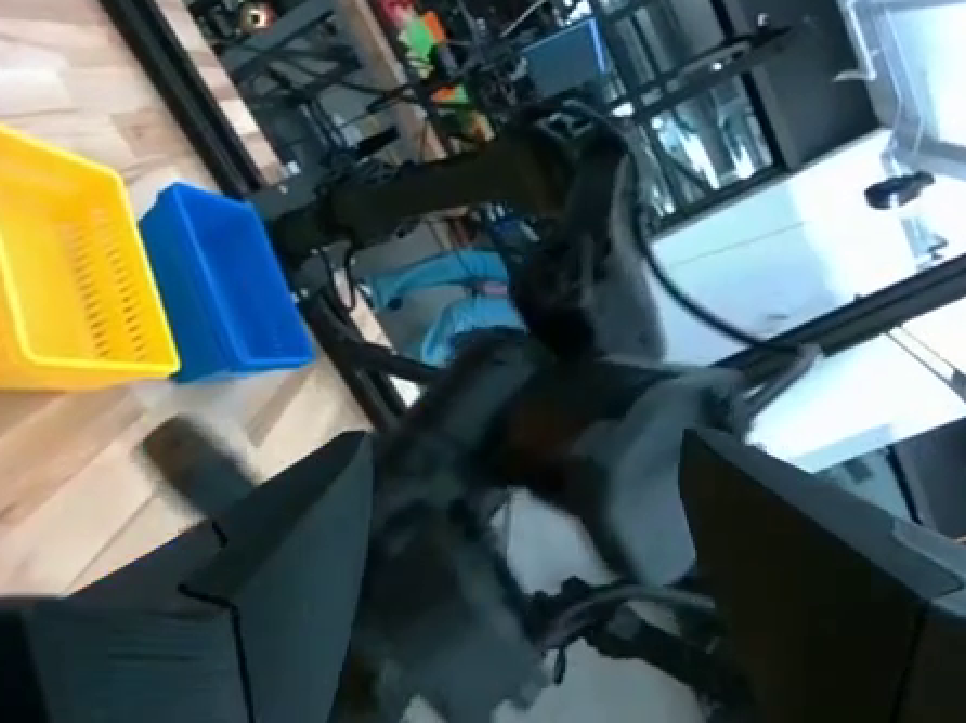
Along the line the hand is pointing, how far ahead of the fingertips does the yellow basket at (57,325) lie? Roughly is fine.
33 cm
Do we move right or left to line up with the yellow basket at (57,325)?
left
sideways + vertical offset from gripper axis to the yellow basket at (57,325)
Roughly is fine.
28 cm to the left, then 9 cm down
